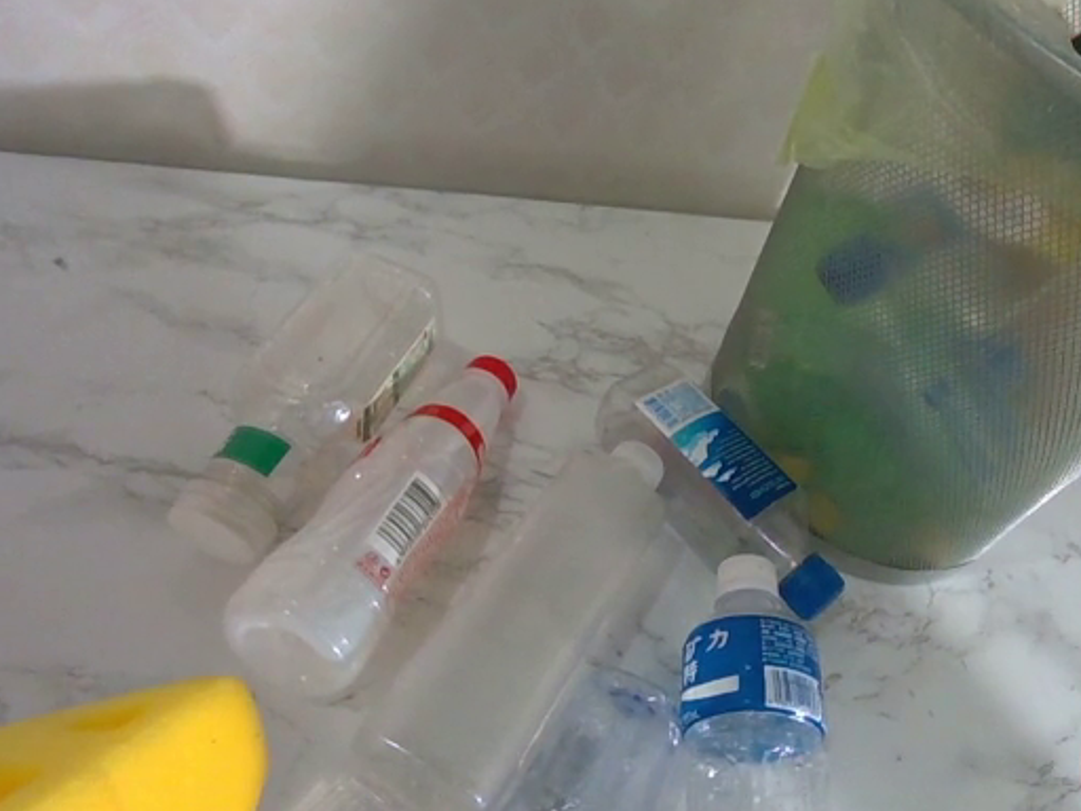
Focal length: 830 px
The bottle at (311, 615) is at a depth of 304 millimeters.
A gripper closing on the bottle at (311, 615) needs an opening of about 50 millimeters.
